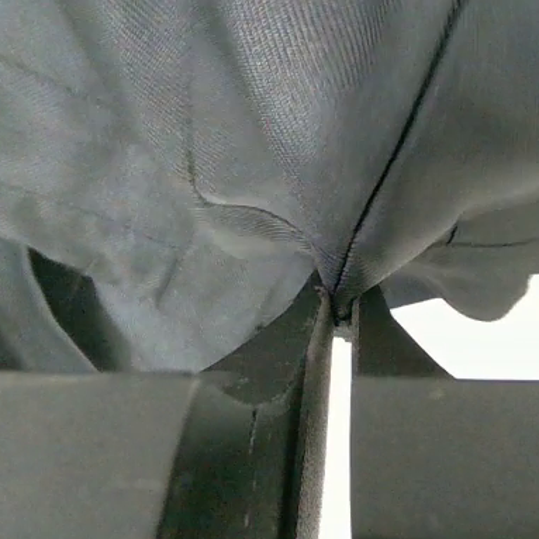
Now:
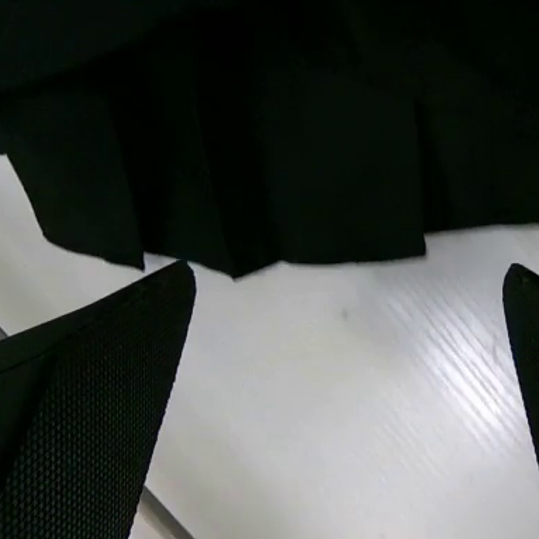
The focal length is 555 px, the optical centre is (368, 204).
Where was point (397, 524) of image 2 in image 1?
out of view
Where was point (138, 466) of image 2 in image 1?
on the gripper
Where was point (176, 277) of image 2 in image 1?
on the gripper
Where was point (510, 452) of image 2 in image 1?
out of view
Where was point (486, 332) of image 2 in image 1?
out of view
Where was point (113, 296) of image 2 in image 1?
on the gripper
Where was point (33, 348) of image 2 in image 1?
on the gripper
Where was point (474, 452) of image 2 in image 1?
out of view
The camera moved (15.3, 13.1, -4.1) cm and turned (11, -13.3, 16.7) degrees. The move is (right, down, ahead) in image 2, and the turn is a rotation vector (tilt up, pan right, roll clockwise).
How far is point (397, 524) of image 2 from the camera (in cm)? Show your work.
In image 1: out of view, so can't triangulate
Depth by eye ≈ 30.3 cm
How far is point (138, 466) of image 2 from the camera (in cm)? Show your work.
In image 1: it moves with the camera, so can't triangulate
Depth by eye ≈ 11.4 cm
